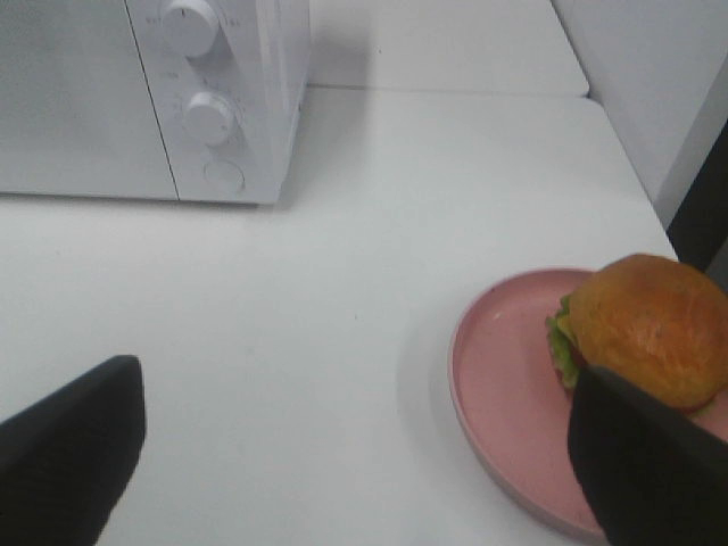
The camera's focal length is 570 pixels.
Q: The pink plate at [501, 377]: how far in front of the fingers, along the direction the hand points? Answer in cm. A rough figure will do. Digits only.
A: 24
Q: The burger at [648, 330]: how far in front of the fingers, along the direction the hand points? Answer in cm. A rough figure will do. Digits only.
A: 17
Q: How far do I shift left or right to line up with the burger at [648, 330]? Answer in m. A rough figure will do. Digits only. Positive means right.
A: 0.16
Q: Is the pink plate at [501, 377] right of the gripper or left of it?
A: right
